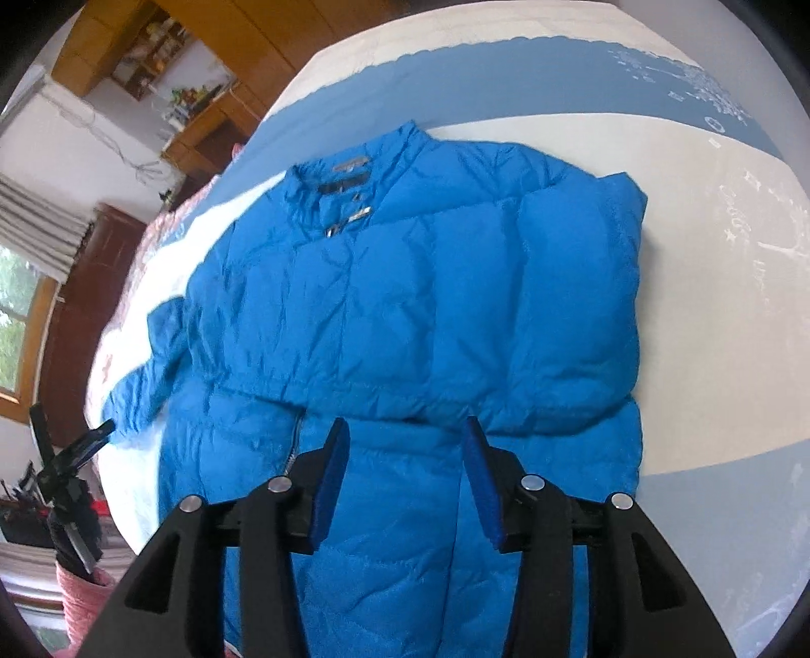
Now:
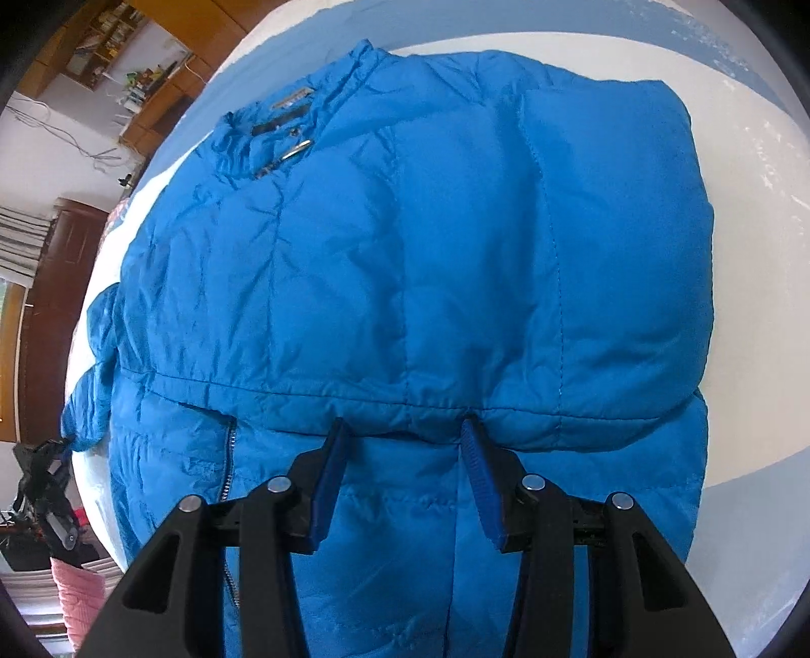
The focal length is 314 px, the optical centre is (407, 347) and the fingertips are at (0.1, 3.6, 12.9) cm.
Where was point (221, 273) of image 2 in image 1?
[302, 306]
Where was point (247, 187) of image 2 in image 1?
[320, 240]
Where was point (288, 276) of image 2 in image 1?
[356, 315]
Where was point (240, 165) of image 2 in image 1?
[311, 218]
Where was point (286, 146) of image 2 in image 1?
[351, 210]
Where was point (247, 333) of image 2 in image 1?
[323, 351]
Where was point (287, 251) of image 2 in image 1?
[356, 298]
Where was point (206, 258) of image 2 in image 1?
[286, 292]
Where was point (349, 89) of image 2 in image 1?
[400, 168]
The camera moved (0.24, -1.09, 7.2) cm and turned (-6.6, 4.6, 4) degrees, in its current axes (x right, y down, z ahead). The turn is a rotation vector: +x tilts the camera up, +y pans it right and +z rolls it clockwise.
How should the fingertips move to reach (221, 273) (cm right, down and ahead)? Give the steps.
In image 1: (302, 306)
Lens distortion: too large to triangulate
Depth ≈ 15.6 cm
Right of the camera ≈ -10.8 cm
Down from the camera ≈ -4.3 cm
Offset = (right, down, depth) - fingertips = (-10.8, -4.3, 15.6) - (0.1, 3.6, 12.9) = (-10.9, -7.9, 2.7) cm
Between the fingers? no
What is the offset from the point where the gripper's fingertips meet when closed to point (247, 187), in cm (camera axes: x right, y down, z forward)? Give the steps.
In image 1: (320, 240)
Lens distortion: too large to triangulate
Depth ≈ 16.9 cm
Right of the camera ≈ -10.7 cm
Down from the camera ≈ -10.7 cm
Offset = (right, down, depth) - fingertips = (-10.7, -10.7, 16.9) - (0.1, 3.6, 12.9) = (-10.8, -14.3, 4.0) cm
Between the fingers? no
